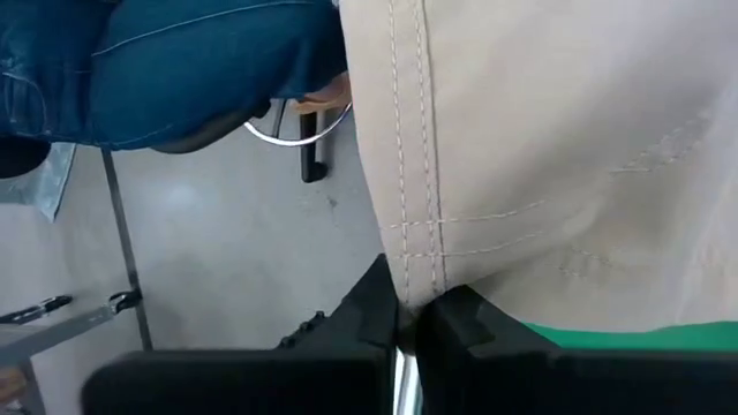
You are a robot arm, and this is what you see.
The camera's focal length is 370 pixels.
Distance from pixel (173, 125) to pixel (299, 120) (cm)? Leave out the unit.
80.6
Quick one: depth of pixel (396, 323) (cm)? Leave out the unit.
7.1
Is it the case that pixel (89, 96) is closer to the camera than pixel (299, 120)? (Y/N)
Y
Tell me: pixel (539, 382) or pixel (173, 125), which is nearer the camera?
pixel (539, 382)
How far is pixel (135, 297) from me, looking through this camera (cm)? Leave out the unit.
189.1
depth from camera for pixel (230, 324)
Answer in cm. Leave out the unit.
169.3
